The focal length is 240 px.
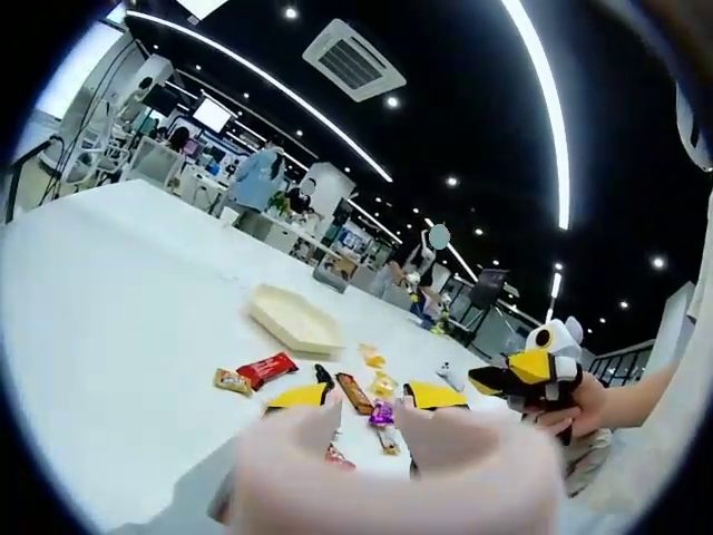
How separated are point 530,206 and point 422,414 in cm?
359.2

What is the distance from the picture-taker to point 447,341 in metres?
1.556

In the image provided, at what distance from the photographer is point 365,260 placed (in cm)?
560.1

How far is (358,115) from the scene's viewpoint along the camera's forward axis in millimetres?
2928

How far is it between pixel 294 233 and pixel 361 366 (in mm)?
2663

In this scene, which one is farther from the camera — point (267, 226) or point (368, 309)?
point (267, 226)

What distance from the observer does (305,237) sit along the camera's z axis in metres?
3.113

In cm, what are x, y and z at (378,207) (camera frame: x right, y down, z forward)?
(34.5, -165.0, 567.0)

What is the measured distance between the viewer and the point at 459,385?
2.081ft

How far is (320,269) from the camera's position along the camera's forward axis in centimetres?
101.3

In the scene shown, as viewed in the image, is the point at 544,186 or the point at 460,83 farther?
the point at 544,186

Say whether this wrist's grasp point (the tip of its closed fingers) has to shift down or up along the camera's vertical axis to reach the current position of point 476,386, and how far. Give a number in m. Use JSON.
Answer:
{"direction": "down", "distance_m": 0.052}

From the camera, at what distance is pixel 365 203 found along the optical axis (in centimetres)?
572.8

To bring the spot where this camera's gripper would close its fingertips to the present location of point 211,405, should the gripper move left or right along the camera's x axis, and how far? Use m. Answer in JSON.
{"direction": "left", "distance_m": 0.144}

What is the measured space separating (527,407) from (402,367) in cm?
42.9

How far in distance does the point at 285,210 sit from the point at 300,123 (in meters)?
2.565

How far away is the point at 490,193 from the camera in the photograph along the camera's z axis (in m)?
3.033

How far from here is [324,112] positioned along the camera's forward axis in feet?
10.277

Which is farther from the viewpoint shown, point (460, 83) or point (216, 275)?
point (460, 83)

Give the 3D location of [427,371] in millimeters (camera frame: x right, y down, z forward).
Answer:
(195, 300, 667)

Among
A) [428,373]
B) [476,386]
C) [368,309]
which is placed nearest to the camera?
[476,386]

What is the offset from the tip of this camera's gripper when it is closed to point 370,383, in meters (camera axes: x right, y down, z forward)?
(0.014, 0.155, 0.285)

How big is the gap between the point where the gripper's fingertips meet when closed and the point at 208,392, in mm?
175

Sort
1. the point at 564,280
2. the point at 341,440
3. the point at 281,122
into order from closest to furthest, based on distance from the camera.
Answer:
1. the point at 341,440
2. the point at 564,280
3. the point at 281,122

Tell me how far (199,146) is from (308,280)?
251.9 centimetres

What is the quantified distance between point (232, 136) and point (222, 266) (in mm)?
6262

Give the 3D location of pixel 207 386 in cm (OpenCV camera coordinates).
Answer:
(-16.1, 11.5, 18.3)
